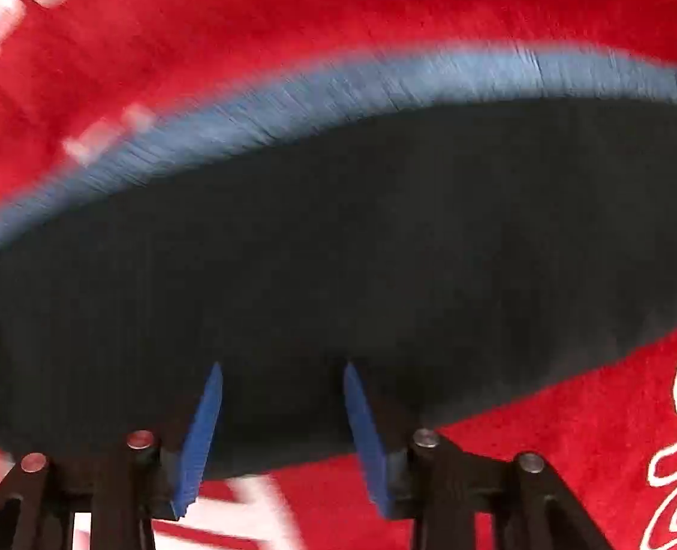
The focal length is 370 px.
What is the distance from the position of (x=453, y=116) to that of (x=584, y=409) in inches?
6.12

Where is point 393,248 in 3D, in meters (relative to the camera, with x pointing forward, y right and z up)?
(0.160, 0.024, 0.012)

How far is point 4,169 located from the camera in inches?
9.91

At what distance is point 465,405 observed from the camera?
5.61 inches

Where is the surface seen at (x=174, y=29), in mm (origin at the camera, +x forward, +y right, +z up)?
(187, -102, 165)

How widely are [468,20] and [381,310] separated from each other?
0.691 feet

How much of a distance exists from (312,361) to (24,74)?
29.3 centimetres

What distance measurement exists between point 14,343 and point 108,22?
228 millimetres

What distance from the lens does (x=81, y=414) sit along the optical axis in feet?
0.521

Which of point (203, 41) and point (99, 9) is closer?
point (99, 9)

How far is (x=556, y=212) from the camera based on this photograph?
0.156m

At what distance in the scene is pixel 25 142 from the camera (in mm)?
238

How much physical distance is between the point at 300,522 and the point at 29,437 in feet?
0.595

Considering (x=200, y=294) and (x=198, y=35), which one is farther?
(x=198, y=35)

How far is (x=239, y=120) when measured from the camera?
6.88 inches

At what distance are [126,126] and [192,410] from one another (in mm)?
241

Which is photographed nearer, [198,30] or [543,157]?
[543,157]

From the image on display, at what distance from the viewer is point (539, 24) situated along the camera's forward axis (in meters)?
0.193

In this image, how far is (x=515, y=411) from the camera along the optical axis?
141 mm

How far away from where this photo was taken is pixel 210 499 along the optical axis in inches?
5.75

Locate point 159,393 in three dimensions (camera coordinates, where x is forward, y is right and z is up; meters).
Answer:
(0.157, -0.085, -0.058)
